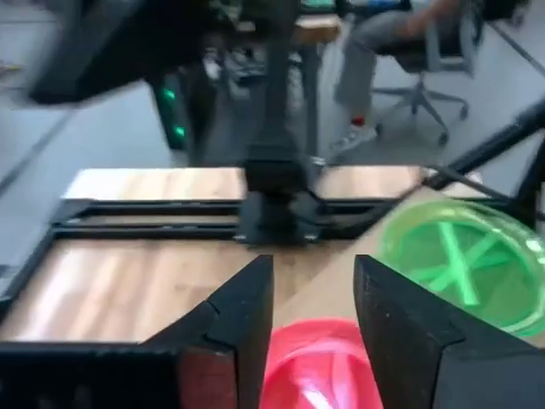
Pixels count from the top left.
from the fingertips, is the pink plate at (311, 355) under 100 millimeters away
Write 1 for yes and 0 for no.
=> 0
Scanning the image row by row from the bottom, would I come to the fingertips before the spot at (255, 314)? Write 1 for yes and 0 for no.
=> 0
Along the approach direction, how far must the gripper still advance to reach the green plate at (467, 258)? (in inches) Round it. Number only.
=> 8
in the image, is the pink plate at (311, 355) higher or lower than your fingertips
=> lower
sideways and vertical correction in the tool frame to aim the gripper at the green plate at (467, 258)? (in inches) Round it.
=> right: 6, down: 4
